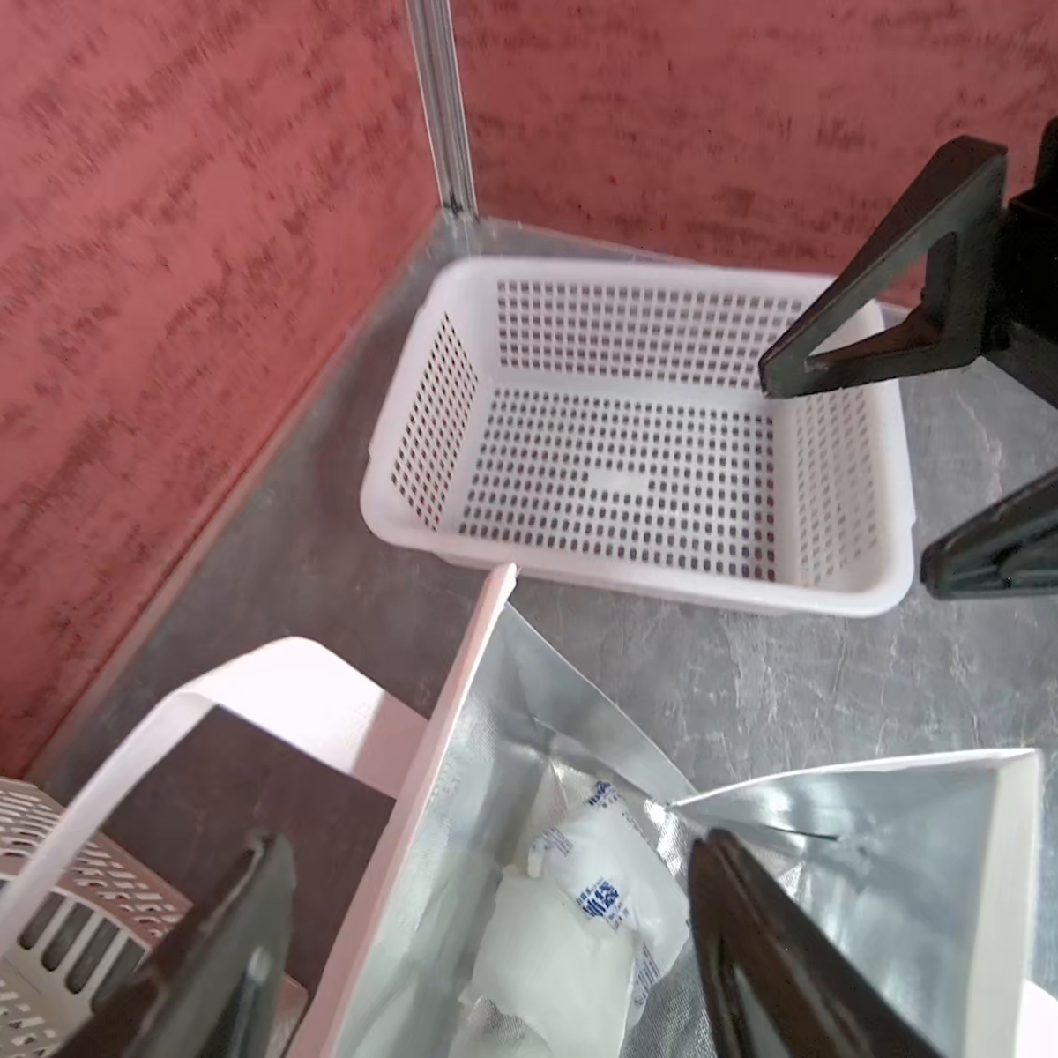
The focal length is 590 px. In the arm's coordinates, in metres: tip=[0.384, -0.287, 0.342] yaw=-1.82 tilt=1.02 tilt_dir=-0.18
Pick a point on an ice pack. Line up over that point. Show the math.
Ice pack: at (568, 926)
Spot straight below the gripper: (552, 893)
Error right in the picture ≈ 0.008 m
Error up in the picture ≈ -0.015 m
Picture right, in the arm's axes = (cos(yaw), sin(yaw)) = (cos(-1.82), sin(-1.82)) = (-0.247, -0.969)
Picture up, in the arm's axes = (-sin(yaw), cos(yaw)) = (0.969, -0.247)
Move = error right × picture right + error up × picture up = 0.008 × (-0.247, -0.969) + (-0.015) × (0.969, -0.247) = (-0.017, -0.004) m
New position = tip + move = (0.384, -0.287) + (-0.017, -0.004) = (0.367, -0.291) m
Distance to move = √((-0.017)² + (-0.004)²) = 0.017 m
Lined up before the move (within 0.02 m)? 0.017 < 0.02, so yes
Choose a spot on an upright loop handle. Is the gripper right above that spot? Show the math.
Upright loop handle: at (293, 678)
Spot straight below the gripper: (552, 893)
Error right in the picture ≈ -0.056 m
Error up in the picture ≈ 0.041 m
Picture right, in the arm's axes = (cos(yaw), sin(yaw)) = (cos(-1.82), sin(-1.82)) = (-0.247, -0.969)
Picture up, in the arm's axes = (-sin(yaw), cos(yaw)) = (0.969, -0.247)
Move = error right × picture right + error up × picture up = -0.056 × (-0.247, -0.969) + 0.041 × (0.969, -0.247) = (0.054, 0.044) m
New position = tip + move = (0.384, -0.287) + (0.054, 0.044) = (0.438, -0.243) m
Distance to move = √(0.054² + 0.044²) = 0.070 m
Lined up (within 0.02 m)? 0.070 ≥ 0.02, so no
